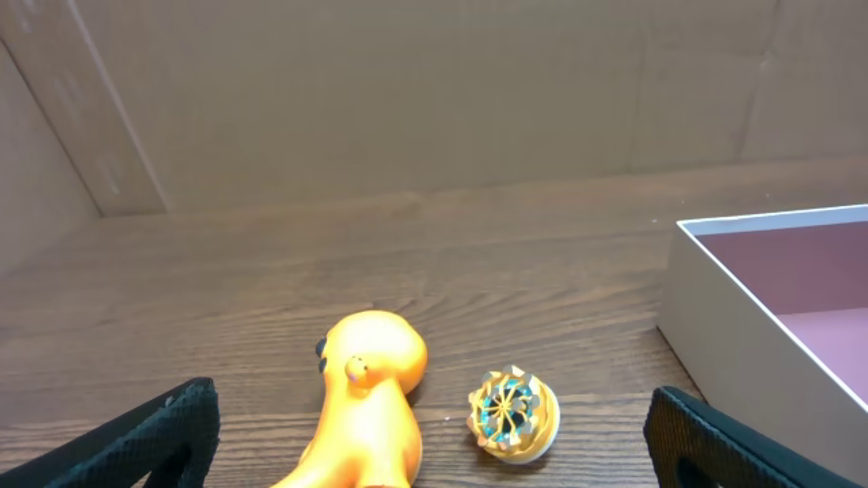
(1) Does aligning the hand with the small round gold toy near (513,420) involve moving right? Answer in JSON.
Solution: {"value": true}
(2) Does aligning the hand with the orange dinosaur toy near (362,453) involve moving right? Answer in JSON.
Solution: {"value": false}
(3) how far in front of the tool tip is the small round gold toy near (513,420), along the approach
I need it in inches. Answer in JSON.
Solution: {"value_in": 4.2}
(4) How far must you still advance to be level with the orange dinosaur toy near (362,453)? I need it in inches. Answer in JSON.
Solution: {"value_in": 2.7}
